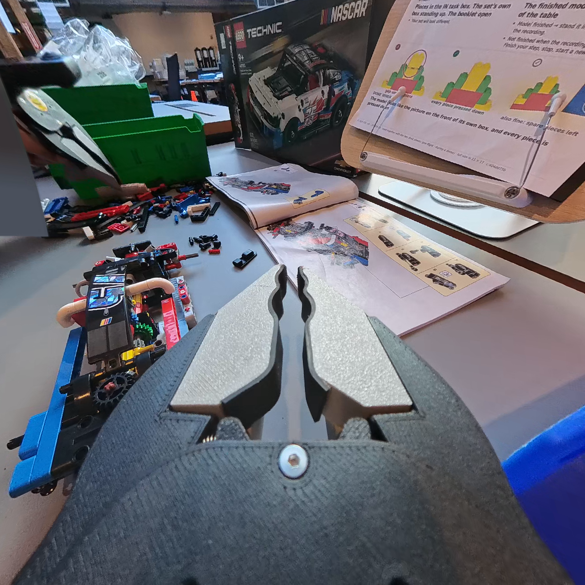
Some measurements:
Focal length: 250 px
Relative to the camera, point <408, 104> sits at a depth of 33 centimetres.
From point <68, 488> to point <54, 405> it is 5 centimetres.
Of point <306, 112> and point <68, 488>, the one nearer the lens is point <68, 488>.
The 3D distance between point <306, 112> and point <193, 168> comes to 27 centimetres.
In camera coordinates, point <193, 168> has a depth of 53 centimetres.
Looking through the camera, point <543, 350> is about 20 centimetres away.
